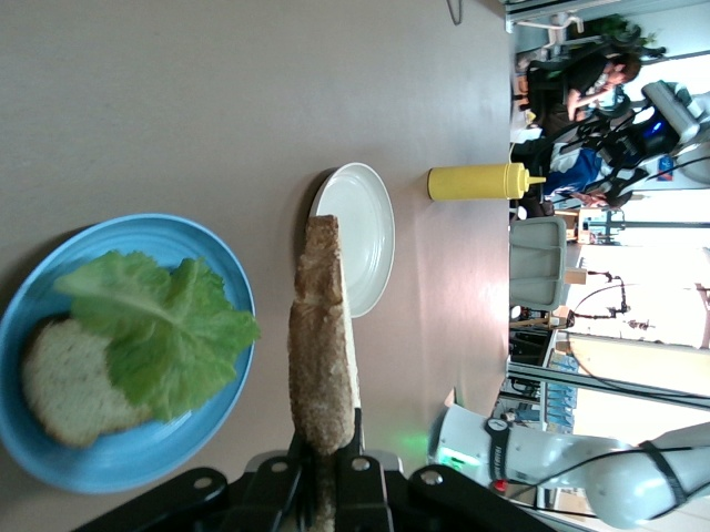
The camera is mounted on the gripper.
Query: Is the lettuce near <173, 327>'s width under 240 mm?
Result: Yes.
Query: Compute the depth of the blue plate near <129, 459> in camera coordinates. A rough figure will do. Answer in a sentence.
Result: The camera sees the blue plate near <129, 459> at a depth of 319 mm.
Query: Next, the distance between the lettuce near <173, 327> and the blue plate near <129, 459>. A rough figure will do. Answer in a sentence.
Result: The real-world distance between the lettuce near <173, 327> and the blue plate near <129, 459> is approximately 104 mm.
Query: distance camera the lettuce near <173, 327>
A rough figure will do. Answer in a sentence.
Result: From the lens, the lettuce near <173, 327> is about 321 mm away.
